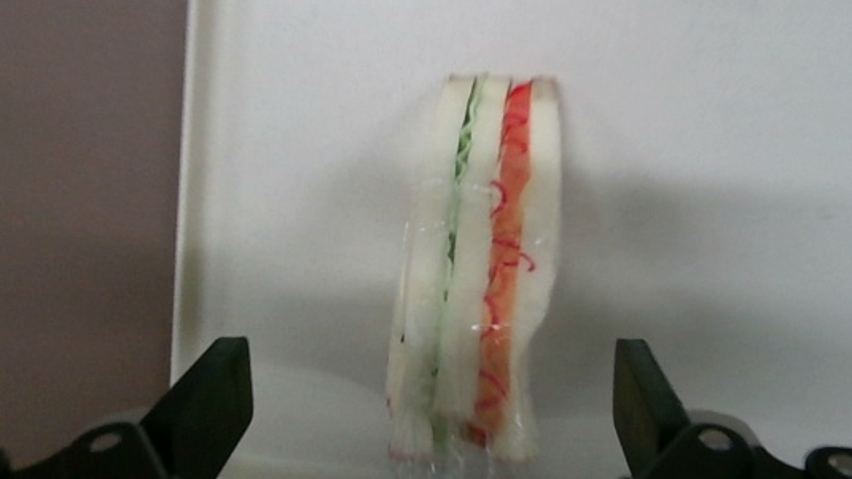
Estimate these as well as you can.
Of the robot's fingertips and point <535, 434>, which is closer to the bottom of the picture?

point <535, 434>

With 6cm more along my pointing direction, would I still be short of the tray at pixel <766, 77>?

yes

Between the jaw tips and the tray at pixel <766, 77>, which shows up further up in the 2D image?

the tray at pixel <766, 77>

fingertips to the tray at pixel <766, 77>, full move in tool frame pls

13.3cm to the right, 6.6cm up and 11.0cm forward

